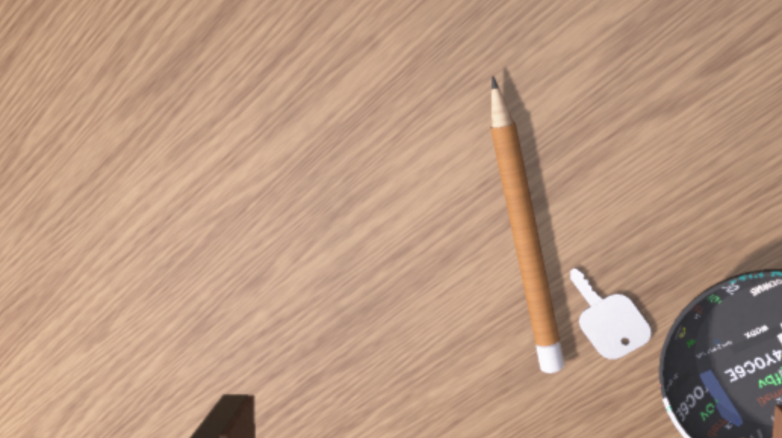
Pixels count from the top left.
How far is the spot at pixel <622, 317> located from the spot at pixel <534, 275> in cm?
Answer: 4.2 centimetres
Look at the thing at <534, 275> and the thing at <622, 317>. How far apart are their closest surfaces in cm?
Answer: 1.0 centimetres
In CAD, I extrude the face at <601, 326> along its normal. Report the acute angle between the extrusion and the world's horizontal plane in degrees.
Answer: 90°
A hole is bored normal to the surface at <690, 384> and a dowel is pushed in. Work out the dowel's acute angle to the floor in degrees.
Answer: 39°
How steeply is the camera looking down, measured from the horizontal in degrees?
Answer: 62°
